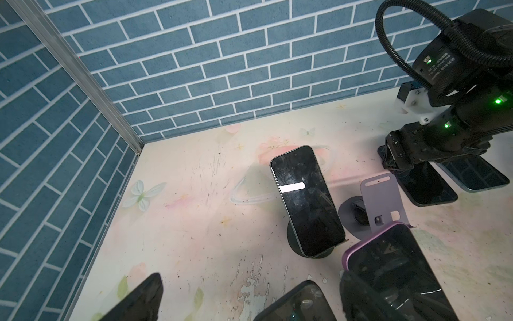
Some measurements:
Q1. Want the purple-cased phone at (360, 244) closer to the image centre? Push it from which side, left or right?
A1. right

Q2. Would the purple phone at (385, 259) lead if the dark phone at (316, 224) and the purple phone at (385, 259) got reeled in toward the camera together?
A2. yes

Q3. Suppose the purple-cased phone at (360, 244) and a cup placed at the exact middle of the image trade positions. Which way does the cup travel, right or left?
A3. right

